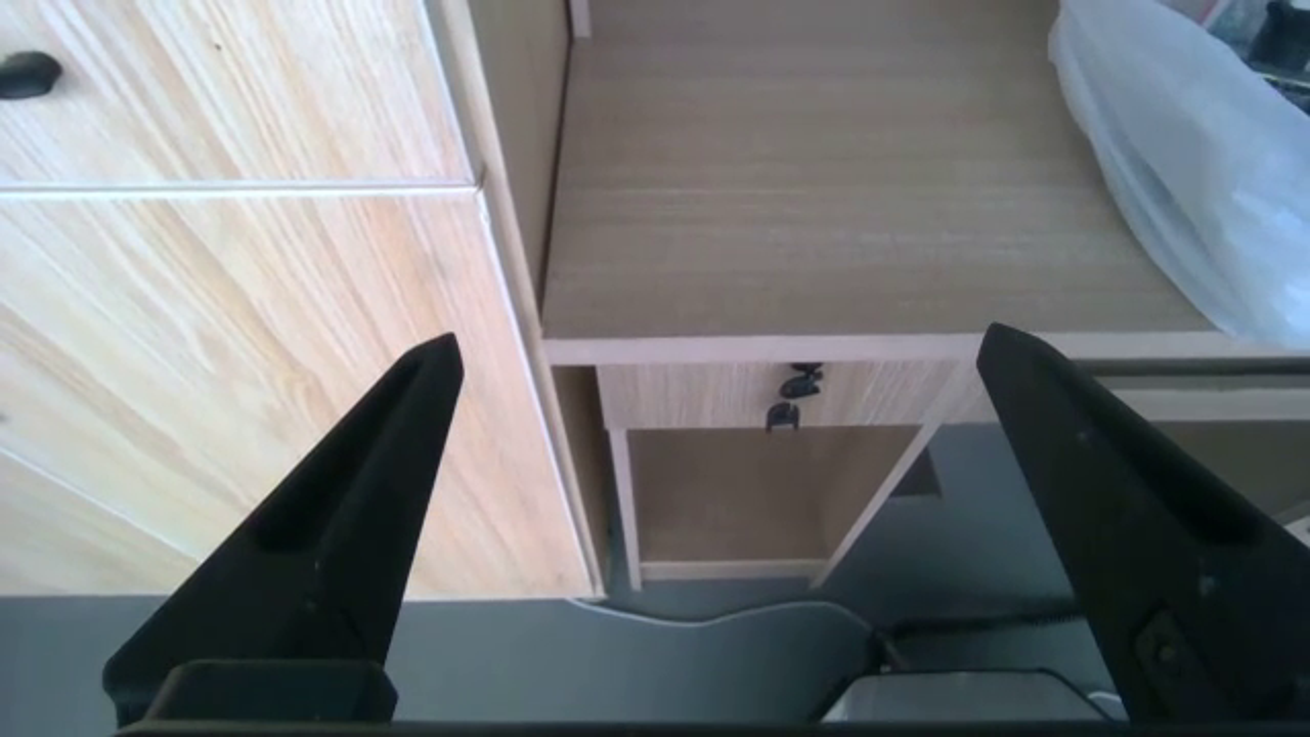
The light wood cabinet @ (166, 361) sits 45cm from the camera.
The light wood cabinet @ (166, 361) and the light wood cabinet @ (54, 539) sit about 57cm from each other.
